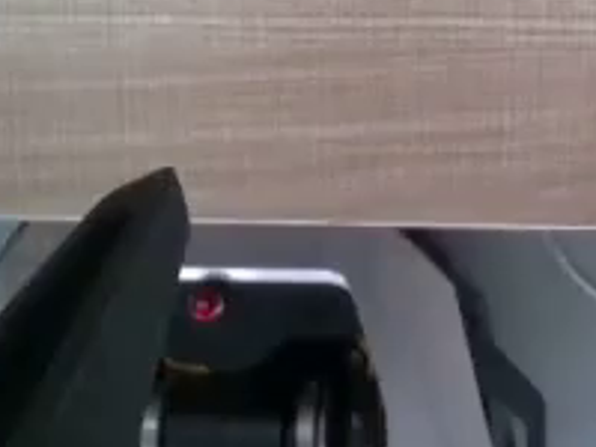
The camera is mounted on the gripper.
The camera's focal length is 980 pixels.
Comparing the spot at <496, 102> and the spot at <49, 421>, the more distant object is the spot at <496, 102>.
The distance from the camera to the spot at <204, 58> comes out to 343mm.
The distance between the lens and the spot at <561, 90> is 311mm.
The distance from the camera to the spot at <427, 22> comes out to 321mm.
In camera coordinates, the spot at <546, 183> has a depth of 314mm.
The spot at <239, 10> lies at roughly 339mm from the camera.
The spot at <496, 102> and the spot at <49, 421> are 253mm apart.
